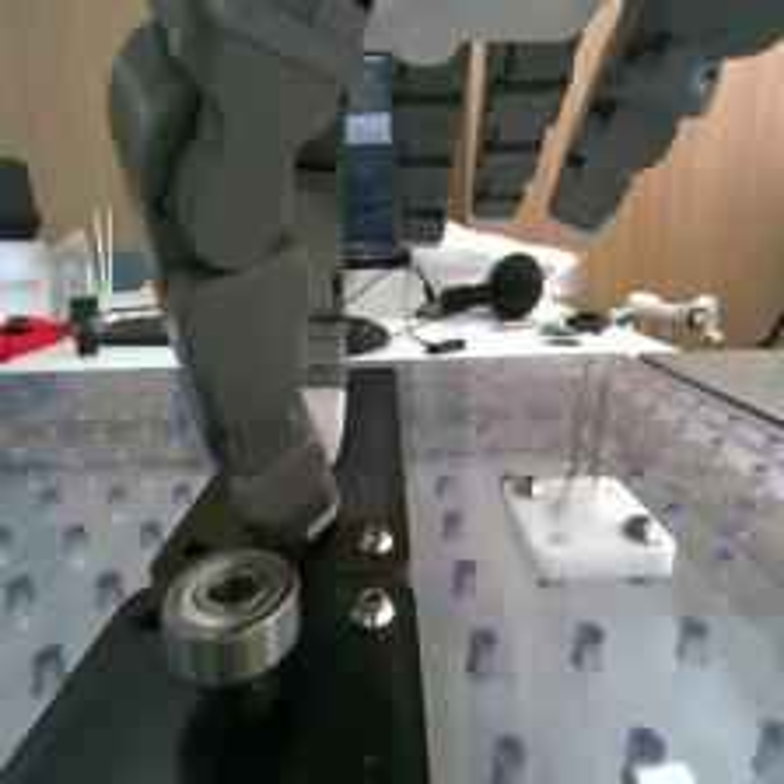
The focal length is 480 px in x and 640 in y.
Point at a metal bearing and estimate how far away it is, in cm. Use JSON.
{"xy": [232, 652], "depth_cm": 7.8}
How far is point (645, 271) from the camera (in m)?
2.636
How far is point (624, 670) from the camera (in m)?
0.103
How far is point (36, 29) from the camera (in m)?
2.491
